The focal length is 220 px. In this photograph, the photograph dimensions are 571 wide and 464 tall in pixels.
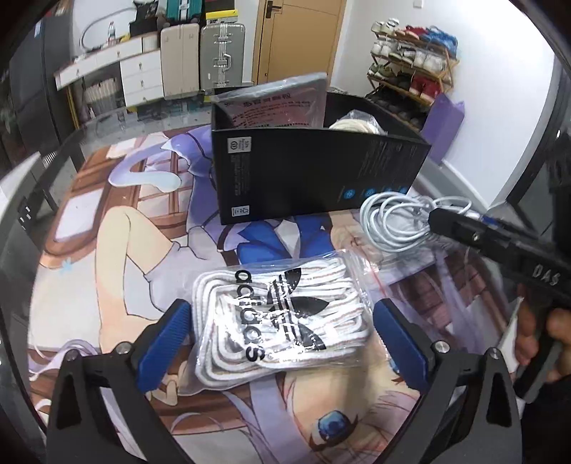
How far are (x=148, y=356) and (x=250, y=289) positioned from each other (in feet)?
0.192

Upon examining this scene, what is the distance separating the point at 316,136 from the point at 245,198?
0.061 metres

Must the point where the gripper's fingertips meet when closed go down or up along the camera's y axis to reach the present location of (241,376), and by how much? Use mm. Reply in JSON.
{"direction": "down", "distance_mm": 28}

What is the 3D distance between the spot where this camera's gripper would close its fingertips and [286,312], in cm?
3.0

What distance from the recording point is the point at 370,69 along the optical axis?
126.5 centimetres

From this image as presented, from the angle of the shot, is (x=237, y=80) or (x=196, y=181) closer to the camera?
(x=196, y=181)

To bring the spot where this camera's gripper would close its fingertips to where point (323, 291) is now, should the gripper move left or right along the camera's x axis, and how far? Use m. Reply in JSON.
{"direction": "right", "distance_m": 0.020}

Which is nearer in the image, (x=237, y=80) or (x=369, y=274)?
(x=369, y=274)

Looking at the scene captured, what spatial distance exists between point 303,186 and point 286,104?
0.064 meters

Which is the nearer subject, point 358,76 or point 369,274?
point 369,274

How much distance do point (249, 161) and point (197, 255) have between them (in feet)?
0.229

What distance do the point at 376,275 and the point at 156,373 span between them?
0.145 meters

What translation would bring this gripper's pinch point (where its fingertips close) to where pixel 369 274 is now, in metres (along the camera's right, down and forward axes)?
(0.060, -0.009, 0.014)

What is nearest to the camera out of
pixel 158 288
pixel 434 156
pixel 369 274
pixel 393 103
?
pixel 158 288

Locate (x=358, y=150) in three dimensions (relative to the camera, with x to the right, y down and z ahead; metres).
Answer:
(0.050, -0.060, 0.136)

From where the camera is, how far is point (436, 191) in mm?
301

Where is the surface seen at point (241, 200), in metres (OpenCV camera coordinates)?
(-0.029, -0.025, 0.144)

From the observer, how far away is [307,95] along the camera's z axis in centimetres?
13.5

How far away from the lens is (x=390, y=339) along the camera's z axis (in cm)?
8.4

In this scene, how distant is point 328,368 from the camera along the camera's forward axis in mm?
102

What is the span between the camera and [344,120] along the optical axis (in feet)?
0.647

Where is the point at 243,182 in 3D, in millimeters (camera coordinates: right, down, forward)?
(-25, -34, 133)

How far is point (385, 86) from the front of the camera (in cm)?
136.3

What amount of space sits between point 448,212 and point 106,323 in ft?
0.763

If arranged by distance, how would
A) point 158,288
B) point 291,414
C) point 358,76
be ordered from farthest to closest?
point 358,76 > point 158,288 > point 291,414

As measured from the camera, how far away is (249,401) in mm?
87

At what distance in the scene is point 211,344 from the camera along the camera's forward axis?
8.8cm
